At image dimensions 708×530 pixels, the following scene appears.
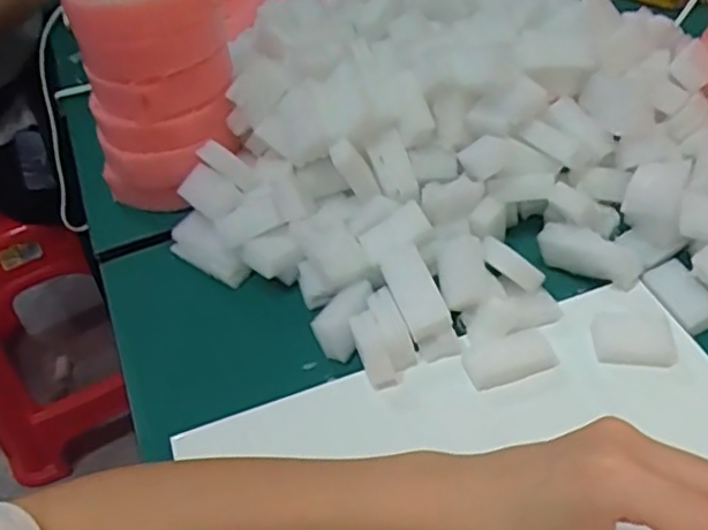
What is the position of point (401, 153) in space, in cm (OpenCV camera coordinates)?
(3.2, -7.5, 48.9)

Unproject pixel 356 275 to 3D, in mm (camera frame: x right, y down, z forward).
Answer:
(2, 7, 452)

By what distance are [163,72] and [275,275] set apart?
15.2 cm

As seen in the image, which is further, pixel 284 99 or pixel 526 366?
pixel 284 99

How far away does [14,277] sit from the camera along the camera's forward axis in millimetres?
1023

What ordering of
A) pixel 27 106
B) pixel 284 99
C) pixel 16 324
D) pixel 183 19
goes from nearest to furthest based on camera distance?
pixel 183 19 → pixel 284 99 → pixel 27 106 → pixel 16 324

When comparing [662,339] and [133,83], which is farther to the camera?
[133,83]

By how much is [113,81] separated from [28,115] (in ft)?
1.406

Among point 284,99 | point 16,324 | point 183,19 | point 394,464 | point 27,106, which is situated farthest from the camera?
point 16,324

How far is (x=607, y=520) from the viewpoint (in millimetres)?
238

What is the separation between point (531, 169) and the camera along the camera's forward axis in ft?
1.529

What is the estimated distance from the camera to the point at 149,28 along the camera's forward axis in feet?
1.452

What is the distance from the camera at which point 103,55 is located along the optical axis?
0.472 meters

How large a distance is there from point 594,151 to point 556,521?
0.969ft

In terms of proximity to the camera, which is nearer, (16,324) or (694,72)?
(694,72)

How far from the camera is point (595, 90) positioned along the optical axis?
0.501 m

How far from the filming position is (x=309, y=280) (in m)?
0.470

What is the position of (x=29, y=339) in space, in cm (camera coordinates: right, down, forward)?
(-63.8, 14.6, 141.8)

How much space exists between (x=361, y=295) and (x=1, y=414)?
97.3cm

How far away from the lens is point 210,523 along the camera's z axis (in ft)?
1.020

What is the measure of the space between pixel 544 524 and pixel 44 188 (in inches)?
32.14

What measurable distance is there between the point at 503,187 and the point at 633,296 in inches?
4.12

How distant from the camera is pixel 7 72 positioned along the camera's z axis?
82.4 cm
